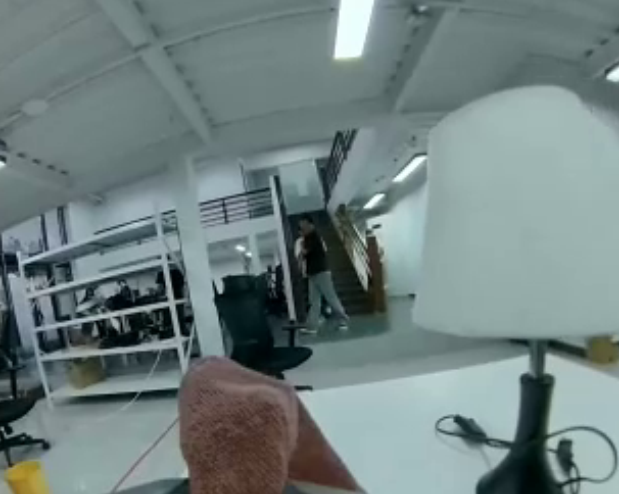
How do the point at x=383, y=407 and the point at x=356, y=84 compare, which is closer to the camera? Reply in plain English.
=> The nearer one is the point at x=383, y=407.
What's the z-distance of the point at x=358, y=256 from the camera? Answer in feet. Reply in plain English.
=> I'd say 18.7 feet.
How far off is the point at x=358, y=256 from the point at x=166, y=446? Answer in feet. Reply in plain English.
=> It's about 15.0 feet.
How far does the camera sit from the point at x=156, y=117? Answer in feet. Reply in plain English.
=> Roughly 9.5 feet from the viewpoint.
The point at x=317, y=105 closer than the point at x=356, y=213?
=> Yes.
